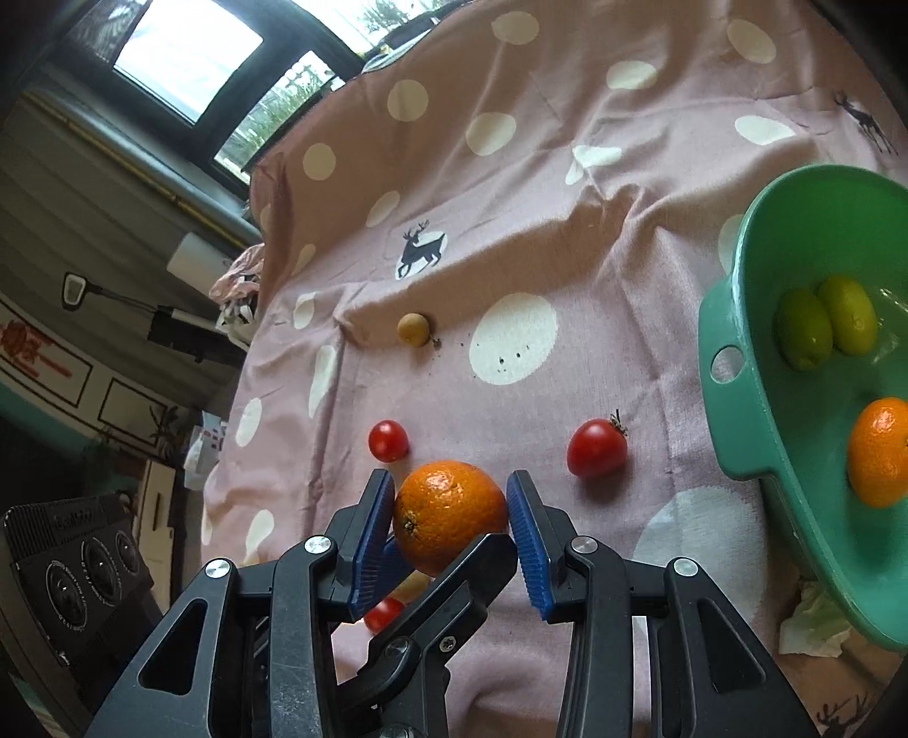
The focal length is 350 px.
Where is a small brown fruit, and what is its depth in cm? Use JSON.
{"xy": [413, 330], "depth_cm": 26.8}
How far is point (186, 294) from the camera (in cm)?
106.6
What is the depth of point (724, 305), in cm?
8.7
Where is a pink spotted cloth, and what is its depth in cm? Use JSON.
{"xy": [568, 227], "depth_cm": 20.6}
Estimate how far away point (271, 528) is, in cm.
29.5
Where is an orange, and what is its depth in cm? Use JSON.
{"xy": [449, 514], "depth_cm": 10.2}
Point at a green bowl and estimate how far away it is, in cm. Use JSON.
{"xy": [732, 409], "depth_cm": 7.5}
